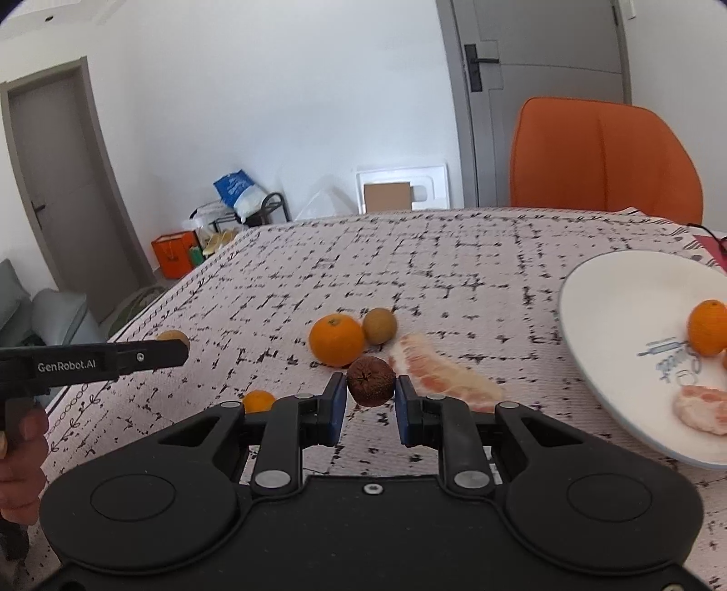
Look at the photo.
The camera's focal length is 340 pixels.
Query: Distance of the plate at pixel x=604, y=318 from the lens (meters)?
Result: 0.206 meters
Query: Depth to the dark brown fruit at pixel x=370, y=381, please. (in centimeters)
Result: 12.7 centimeters
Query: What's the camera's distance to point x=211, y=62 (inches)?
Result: 58.4 inches
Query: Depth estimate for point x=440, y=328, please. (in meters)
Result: 0.254 meters
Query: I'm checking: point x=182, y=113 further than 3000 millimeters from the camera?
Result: No
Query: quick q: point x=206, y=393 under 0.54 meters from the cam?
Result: Yes
